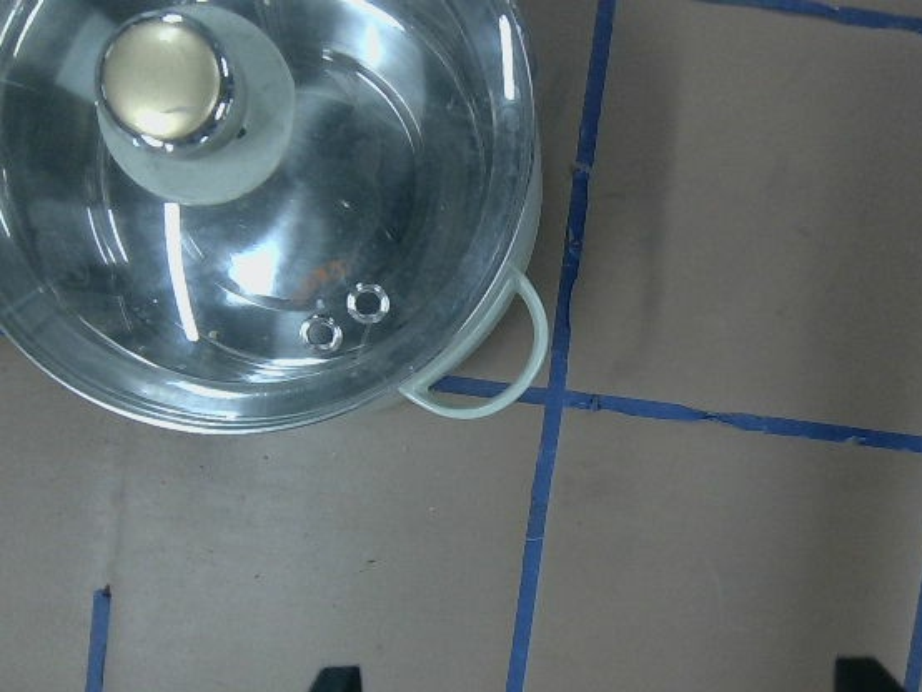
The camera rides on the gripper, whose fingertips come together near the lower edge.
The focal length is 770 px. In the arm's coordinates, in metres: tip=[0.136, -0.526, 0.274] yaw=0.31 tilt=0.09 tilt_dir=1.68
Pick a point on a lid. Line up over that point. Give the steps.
Lid: at (302, 270)
Going straight down, the gripper lands at: (553, 491)
Gap right in the picture ≈ -0.125 m
Gap up in the picture ≈ 0.122 m
Picture right, in the arm's axes = (cos(yaw), sin(yaw)) = (cos(0.31), sin(0.31)) = (0.952, 0.305)
Picture up, in the arm's axes = (-sin(yaw), cos(yaw)) = (-0.305, 0.952)
Move = gap right * picture right + gap up * picture up = -0.125 * (0.952, 0.305) + 0.122 * (-0.305, 0.952) = (-0.156, 0.078) m
Target = tip + move = (0.136, -0.526) + (-0.156, 0.078) = (-0.020, -0.448) m
Distance to move = sqrt((-0.156)^2 + 0.078^2) = 0.174 m
Lined up to begin with (within 0.02 m)? 0.174 >= 0.02, so no
